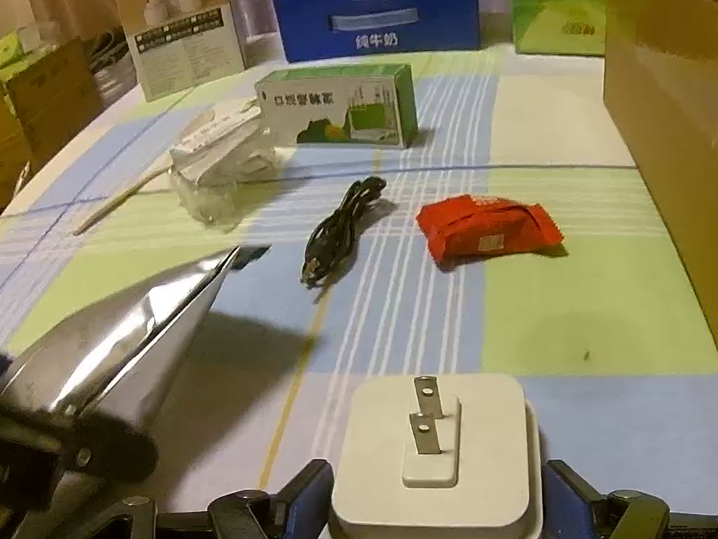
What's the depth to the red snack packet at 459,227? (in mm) Somewhere near 250 millimetres.
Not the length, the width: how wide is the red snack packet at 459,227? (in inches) Best guess: 1.2 inches.
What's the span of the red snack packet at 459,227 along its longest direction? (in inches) It's about 2.6 inches long.
